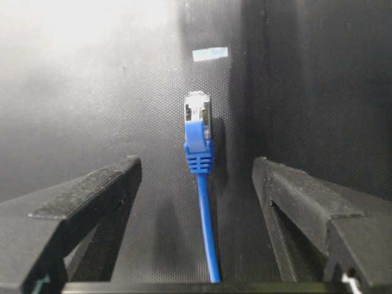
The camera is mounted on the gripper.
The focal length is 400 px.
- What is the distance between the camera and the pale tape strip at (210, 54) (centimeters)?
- About 19.6 cm
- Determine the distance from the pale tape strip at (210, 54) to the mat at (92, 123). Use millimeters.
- About 68 mm
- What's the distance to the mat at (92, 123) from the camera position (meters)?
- About 0.199 m
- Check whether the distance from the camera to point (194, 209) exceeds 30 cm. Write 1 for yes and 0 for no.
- 0
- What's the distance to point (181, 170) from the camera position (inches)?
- About 7.4 in
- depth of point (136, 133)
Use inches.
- About 7.7 in
